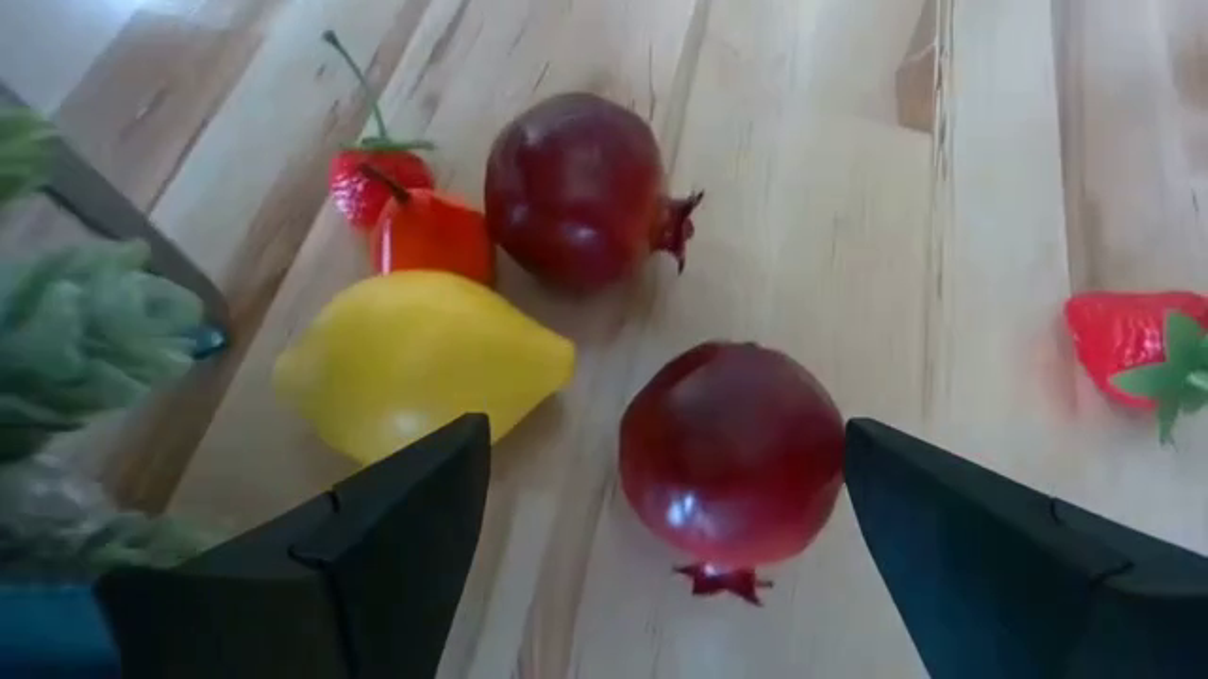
Would shoving the strawberry @ (1135,329) rightward bring it closer to the middle of the picture?
=> No.
For someone facing the lens head-on, which arm, right or left, would have to reach across their body to touch the strawberry @ (1135,329)?
=> Right.
